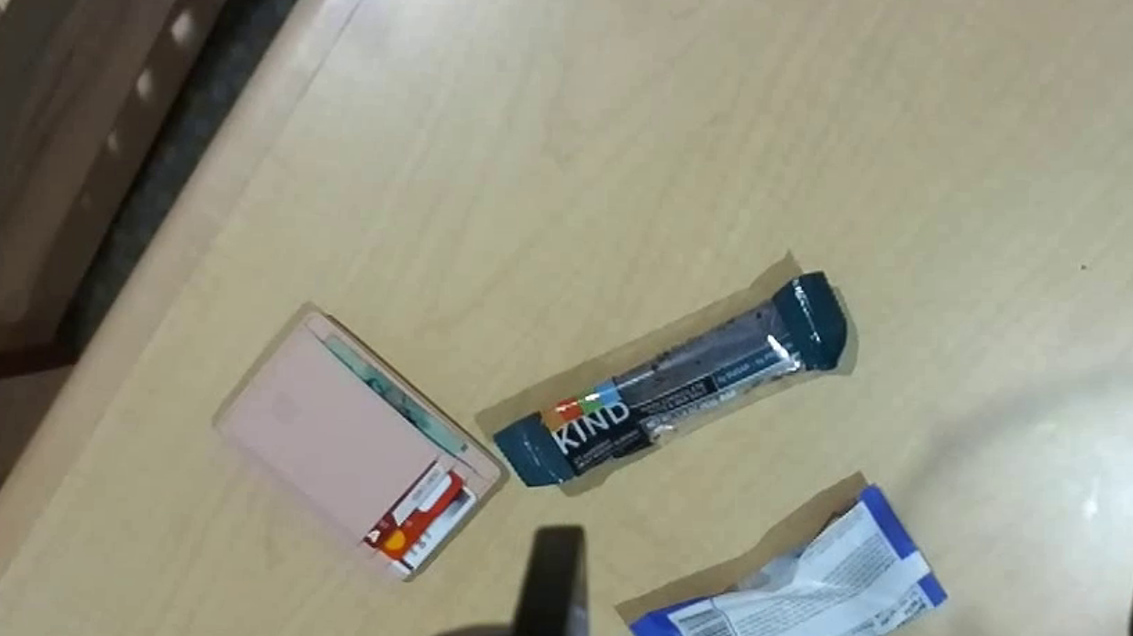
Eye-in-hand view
Need the pink wallet's length. Use inches. Leave out the unit.
4.6
Could you work out the distance between the pink wallet near (322, 413) and the KIND bar near (778, 341) in inches? Leave out the unit.
8.2
What's the pink wallet's width in inches? Leave out the unit.
2.9
If I'm looking through this camera, how far away is the pink wallet in inches? Leave out the unit.
18.2
From the camera, how far is the KIND bar near (778, 341) in inches? Leave out the unit.
17.6
